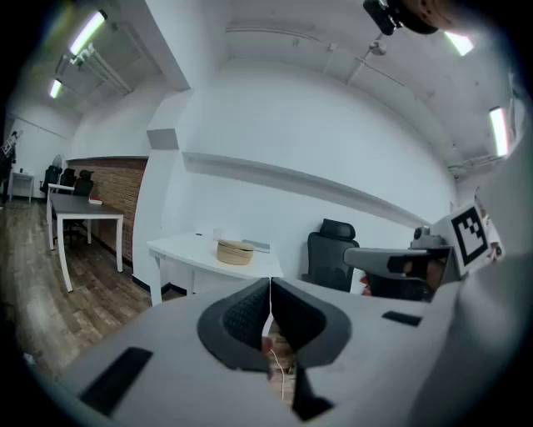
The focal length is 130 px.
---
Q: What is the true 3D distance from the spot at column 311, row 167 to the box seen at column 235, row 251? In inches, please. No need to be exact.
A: 36
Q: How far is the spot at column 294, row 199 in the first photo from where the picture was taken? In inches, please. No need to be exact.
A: 47
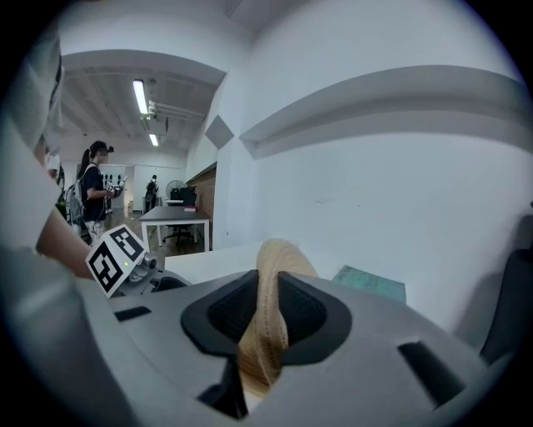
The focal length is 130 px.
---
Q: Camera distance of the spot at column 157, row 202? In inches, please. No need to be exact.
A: 181
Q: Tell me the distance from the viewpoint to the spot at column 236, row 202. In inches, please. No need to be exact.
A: 37
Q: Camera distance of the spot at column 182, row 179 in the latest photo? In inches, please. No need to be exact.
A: 203
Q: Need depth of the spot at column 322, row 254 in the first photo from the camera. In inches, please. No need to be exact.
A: 40
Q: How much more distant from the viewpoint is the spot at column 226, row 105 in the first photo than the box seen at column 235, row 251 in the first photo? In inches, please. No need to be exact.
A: 16
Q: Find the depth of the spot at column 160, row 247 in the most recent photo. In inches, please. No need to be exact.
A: 76
